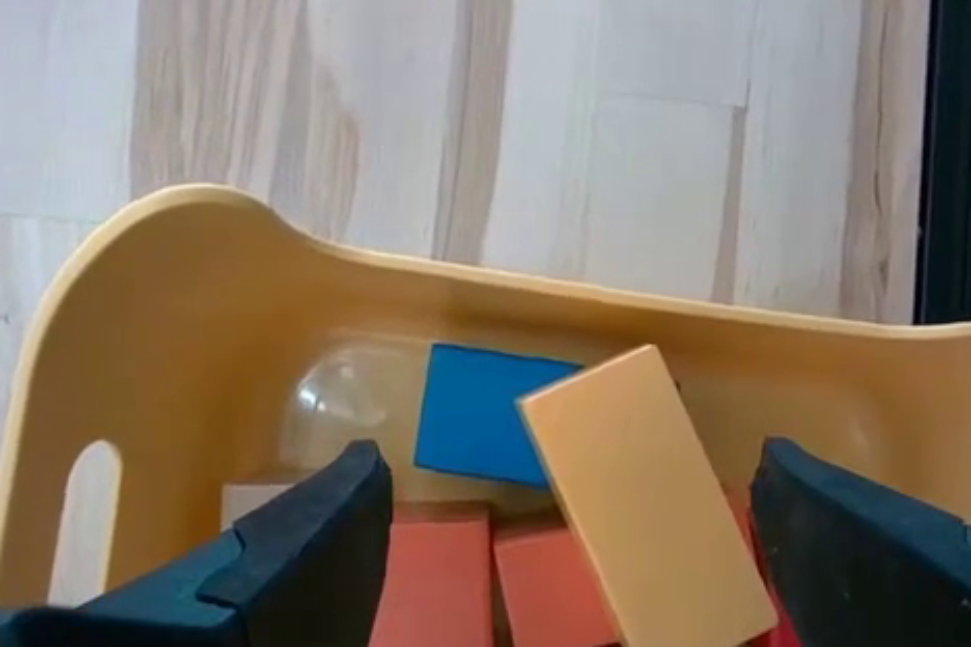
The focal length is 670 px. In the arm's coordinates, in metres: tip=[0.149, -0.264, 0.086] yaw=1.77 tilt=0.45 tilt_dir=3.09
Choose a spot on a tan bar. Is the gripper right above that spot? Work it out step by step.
Tan bar: at (644, 507)
Spot straight below the gripper: (538, 463)
Gap right in the image ≈ 0.023 m
Gap up in the image ≈ -0.010 m
Image right, in the arm's axes = (cos(yaw), sin(yaw)) = (cos(1.77), sin(1.77)) = (-0.198, 0.980)
Image up, in the arm's axes = (-sin(yaw), cos(yaw)) = (-0.980, -0.198)
Move = gap right * image right + gap up * image up = 0.023 * (-0.198, 0.980) + (-0.010) * (-0.980, -0.198) = (0.005, 0.025) m
New position = tip + move = (0.149, -0.264) + (0.005, 0.025) = (0.154, -0.239) m
Length of the move = sqrt(0.005^2 + 0.025^2) = 0.025 m
Lined up (within 0.02 m)? 0.025 >= 0.02, so no
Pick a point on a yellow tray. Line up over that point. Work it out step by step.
Yellow tray: at (150, 291)
Spot straight below the gripper: (538, 463)
Gap right in the image ≈ -0.075 m
Gap up in the image ≈ 0.032 m
Image right, in the arm's axes = (cos(yaw), sin(yaw)) = (cos(1.77), sin(1.77)) = (-0.198, 0.980)
Image up, in the arm's axes = (-sin(yaw), cos(yaw)) = (-0.980, -0.198)
Move = gap right * image right + gap up * image up = -0.075 * (-0.198, 0.980) + 0.032 * (-0.980, -0.198) = (-0.017, -0.080) m
New position = tip + move = (0.149, -0.264) + (-0.017, -0.080) = (0.132, -0.344) m
Length of the move = sqrt((-0.017)^2 + (-0.080)^2) = 0.082 m
Lined up before moving (within 0.02 m)? 0.082 >= 0.02, so no
